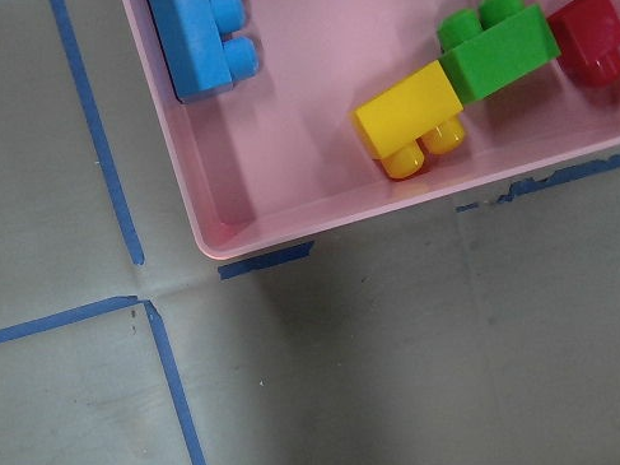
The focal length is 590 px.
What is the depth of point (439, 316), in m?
0.448
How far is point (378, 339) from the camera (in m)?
0.451
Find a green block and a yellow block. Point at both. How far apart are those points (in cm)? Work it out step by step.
Green block: at (492, 52), depth ~ 38.9 cm
Yellow block: at (422, 105), depth ~ 39.4 cm
Offset across the image ~ 5.6 cm
Depth offset = 39.4 - 38.9 = 0.5 cm
Total distance = sqrt(offset across the image**2 + depth offset**2) = sqrt(5.6**2 + 0.5**2) = 5.6 cm
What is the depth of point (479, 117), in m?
0.427
